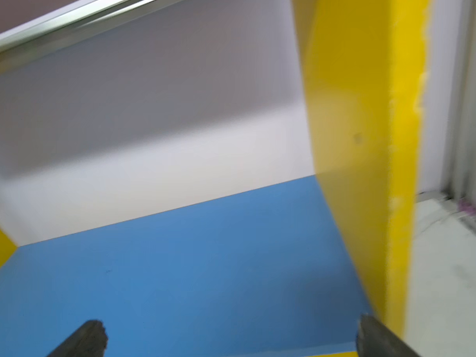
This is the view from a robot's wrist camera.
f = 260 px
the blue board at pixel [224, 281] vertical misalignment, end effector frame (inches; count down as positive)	4
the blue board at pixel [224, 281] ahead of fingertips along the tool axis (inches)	5
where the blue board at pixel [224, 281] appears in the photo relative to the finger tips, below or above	above
